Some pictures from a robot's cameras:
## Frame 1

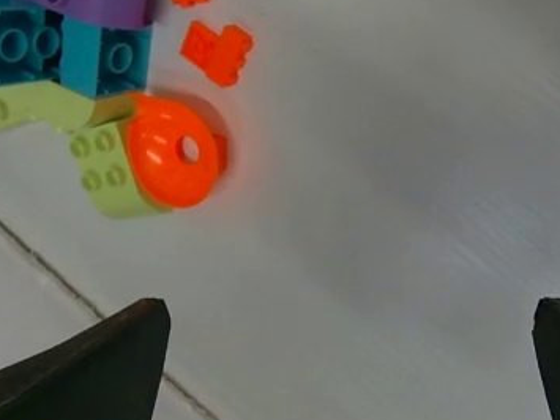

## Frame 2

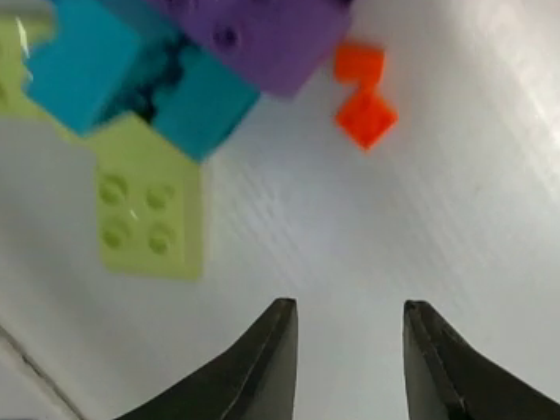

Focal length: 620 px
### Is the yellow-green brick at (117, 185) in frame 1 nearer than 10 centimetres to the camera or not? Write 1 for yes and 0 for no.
0

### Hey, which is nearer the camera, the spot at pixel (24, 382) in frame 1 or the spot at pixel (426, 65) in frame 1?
The spot at pixel (24, 382) in frame 1.

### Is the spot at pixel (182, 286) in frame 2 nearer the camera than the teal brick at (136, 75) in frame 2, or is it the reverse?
The teal brick at (136, 75) in frame 2.

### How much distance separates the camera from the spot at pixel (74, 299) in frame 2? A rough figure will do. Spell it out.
Twenty-six centimetres.

